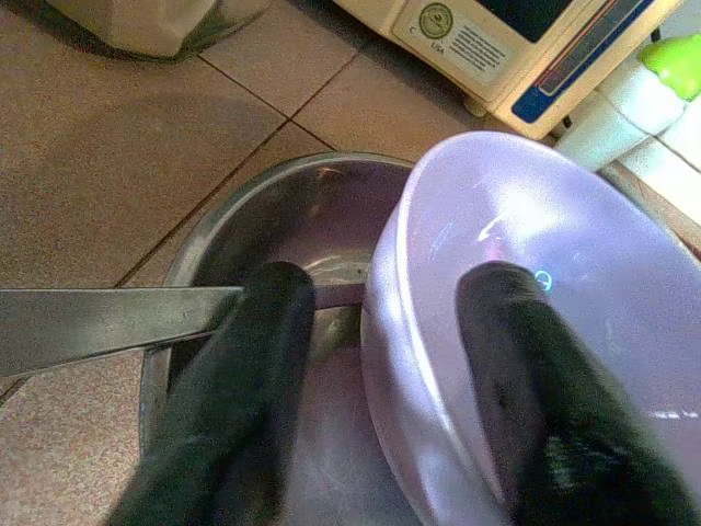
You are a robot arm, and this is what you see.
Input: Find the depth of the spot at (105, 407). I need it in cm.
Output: 11.1 cm.
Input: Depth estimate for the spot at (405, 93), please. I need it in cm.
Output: 27.8 cm.
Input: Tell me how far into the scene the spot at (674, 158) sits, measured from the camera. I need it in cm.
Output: 41.1 cm.
